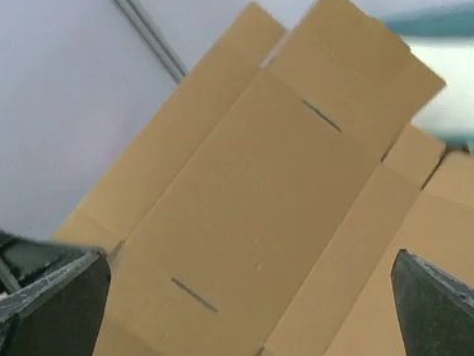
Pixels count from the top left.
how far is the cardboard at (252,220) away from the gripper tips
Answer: 35.3 centimeters.
